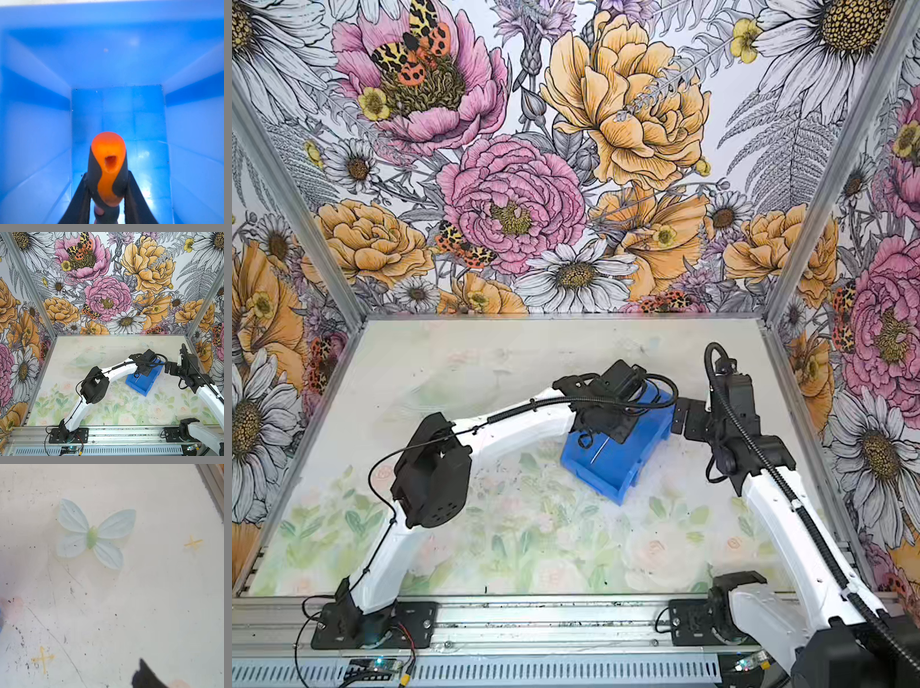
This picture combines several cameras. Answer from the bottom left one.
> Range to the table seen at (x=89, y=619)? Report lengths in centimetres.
About 28.3 centimetres
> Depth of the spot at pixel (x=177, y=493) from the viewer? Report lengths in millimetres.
About 365 millimetres
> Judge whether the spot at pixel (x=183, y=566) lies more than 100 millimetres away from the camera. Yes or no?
Yes
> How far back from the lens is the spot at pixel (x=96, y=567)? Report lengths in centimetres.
About 30.4 centimetres
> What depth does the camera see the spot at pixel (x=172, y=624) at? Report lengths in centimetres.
About 30.9 centimetres
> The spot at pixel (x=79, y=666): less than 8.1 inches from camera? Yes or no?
No
